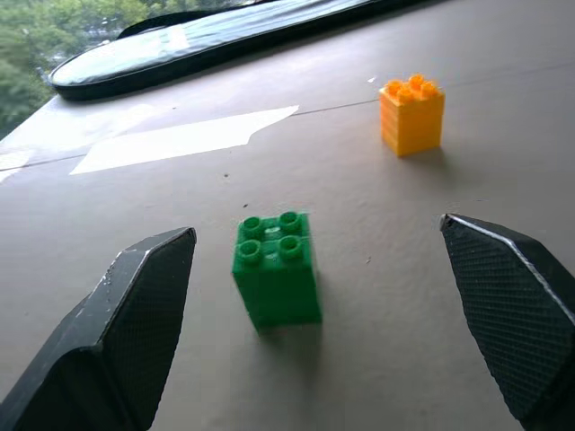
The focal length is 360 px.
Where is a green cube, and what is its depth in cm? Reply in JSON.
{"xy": [276, 268], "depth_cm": 12.8}
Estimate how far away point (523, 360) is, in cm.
6.8
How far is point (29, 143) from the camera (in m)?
0.396
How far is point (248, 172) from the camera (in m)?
0.253
